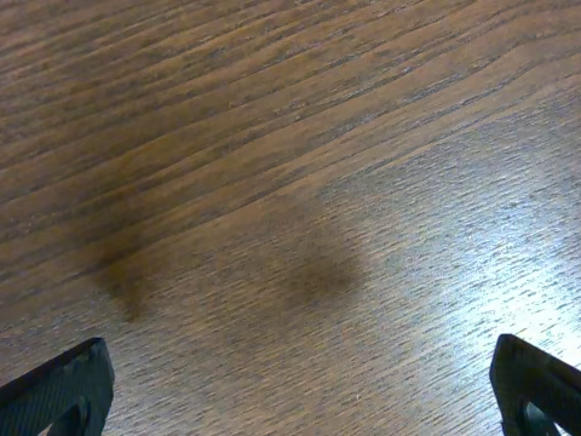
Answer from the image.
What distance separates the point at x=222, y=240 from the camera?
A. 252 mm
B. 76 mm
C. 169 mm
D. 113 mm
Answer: D
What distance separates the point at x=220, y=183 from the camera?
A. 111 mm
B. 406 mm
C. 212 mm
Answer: A
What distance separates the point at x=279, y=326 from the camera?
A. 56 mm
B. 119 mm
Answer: B
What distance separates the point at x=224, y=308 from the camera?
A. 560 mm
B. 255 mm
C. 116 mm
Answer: C
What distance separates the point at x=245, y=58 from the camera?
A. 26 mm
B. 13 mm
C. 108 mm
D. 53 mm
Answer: C
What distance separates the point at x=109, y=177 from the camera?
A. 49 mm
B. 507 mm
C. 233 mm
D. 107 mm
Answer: D
